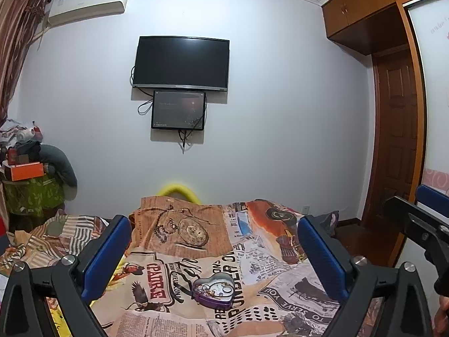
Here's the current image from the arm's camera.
Before I do anything, I need to know how wide the smaller screen is. (in mm) No need to be exact. Say it as you would aloud. three hundred ninety-two millimetres
Camera distance of the bedspread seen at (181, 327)? (in mm) No need to be exact. Say it as you would aloud. two hundred ninety-three millimetres
In the actual world, the smaller screen seen at (178, 110) is how far from the bedspread? (in mm) No need to be exact. Say it as you would aloud. one thousand three hundred eighty-six millimetres
